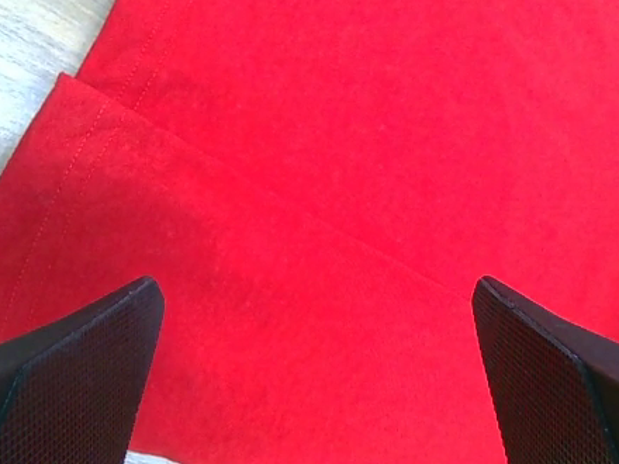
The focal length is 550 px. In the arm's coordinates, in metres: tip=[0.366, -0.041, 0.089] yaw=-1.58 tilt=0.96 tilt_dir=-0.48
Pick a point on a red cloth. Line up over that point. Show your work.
Red cloth: at (356, 97)
Where the gripper would land: (217, 261)
Error right in the picture ≈ 0.063 m
Error up in the picture ≈ 0.067 m
Picture right, in the arm's axes = (cos(yaw), sin(yaw)) = (cos(-1.58), sin(-1.58)) = (-0.009, -1.000)
Picture up, in the arm's axes = (-sin(yaw), cos(yaw)) = (1.000, -0.009)
Move = error right × picture right + error up × picture up = 0.063 × (-0.009, -1.000) + 0.067 × (1.000, -0.009) = (0.066, -0.064) m
Target = tip + move = (0.366, -0.041) + (0.066, -0.064) = (0.432, -0.105) m
Distance to move = √(0.066² + (-0.064)²) = 0.092 m
Already lined up (within 0.02 m)? 0.092 ≥ 0.02, so no
